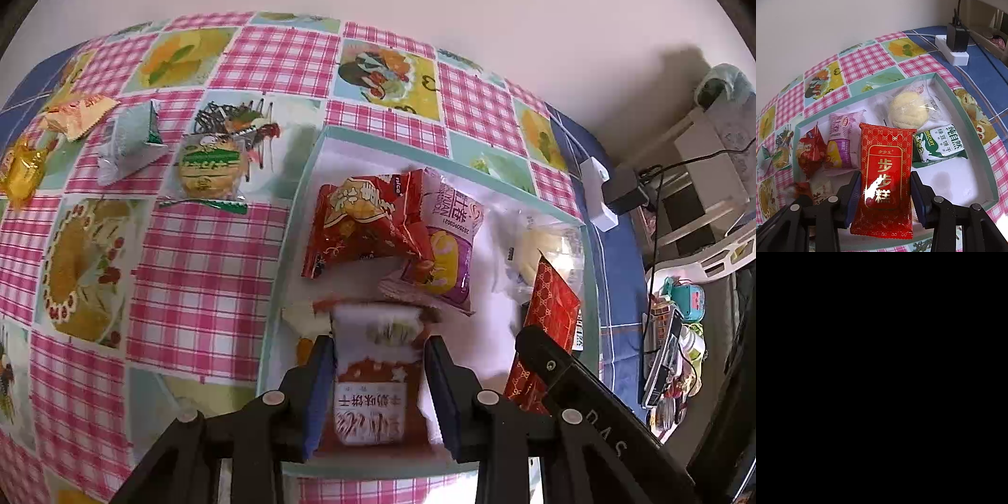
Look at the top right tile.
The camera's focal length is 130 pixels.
Please compute the straight-line distance between the green biscuit pack at (x=940, y=147) and the red cake packet at (x=886, y=173). In mm, please.
Answer: 82
Please compute the straight-line distance between point (x=861, y=244) and point (x=967, y=61). In mm, please.
Answer: 415
Please compute the straight-line distance between point (x=879, y=247) and point (x=836, y=169). In mm, please.
Answer: 123
